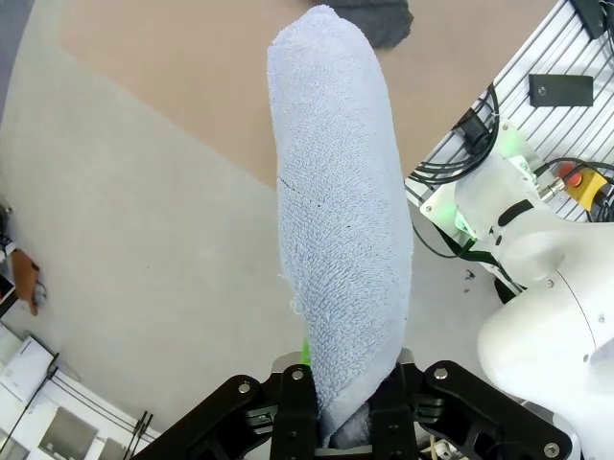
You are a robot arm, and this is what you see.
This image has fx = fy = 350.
### the depth at the lavender-blue towel at (x=341, y=241)?
0.12 metres

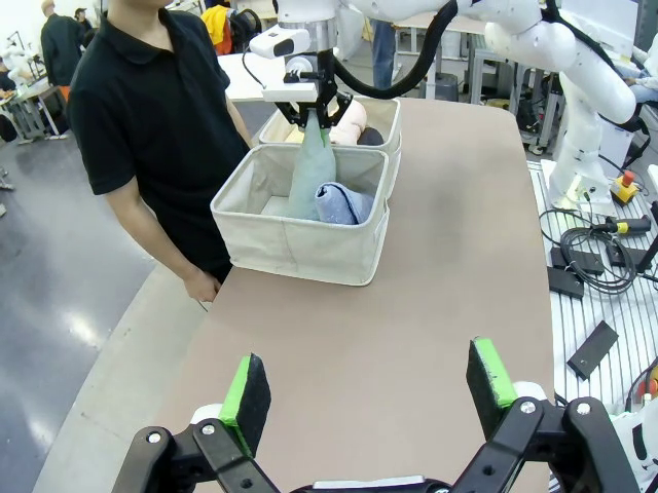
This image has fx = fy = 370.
### the depth at pixel (x=462, y=399)?
0.49 metres

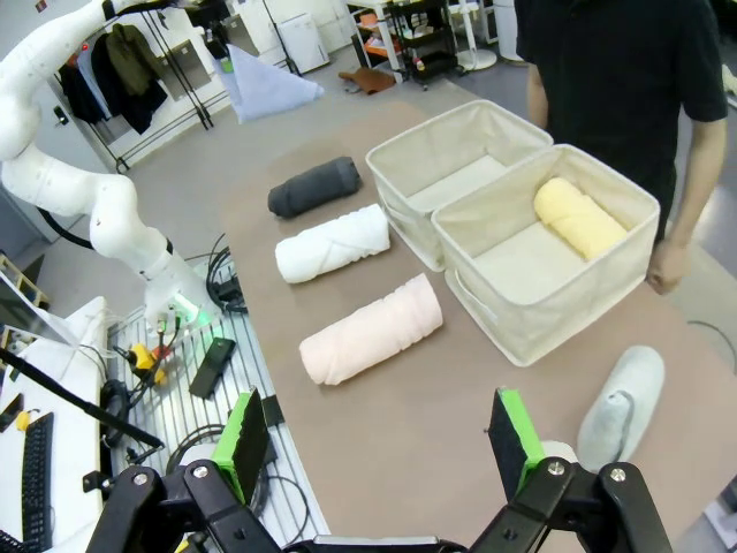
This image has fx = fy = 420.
### the depth at the emergency button at (x=144, y=358)?
0.90 metres

